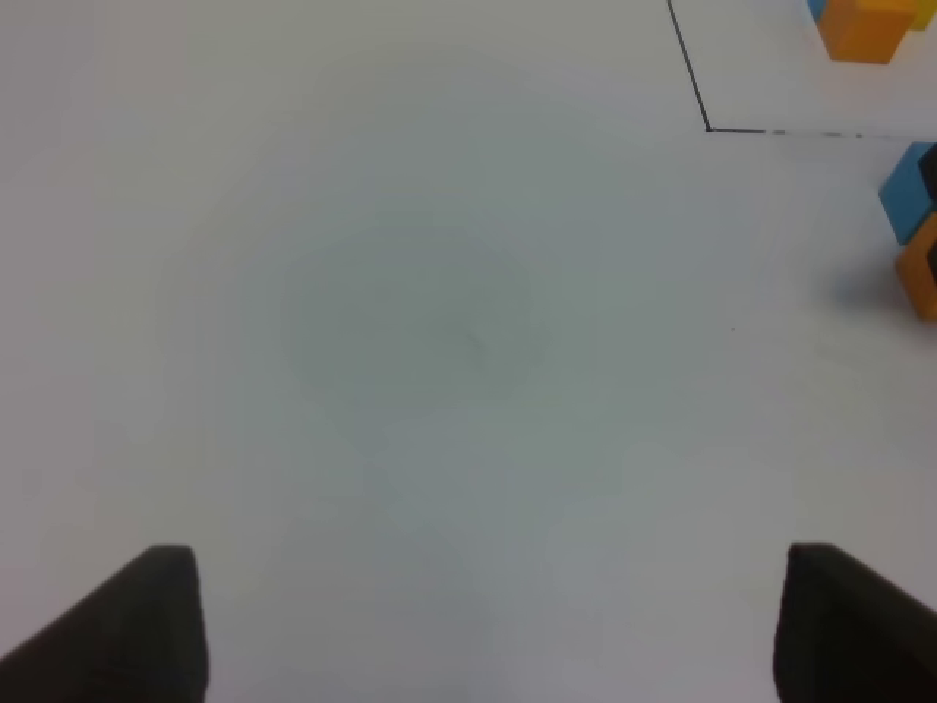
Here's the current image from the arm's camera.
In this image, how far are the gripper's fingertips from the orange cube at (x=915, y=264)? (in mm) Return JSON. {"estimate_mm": 407}
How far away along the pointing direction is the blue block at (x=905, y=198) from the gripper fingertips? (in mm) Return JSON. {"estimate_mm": 368}
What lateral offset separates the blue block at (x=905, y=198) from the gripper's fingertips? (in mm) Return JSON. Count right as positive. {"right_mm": 227}
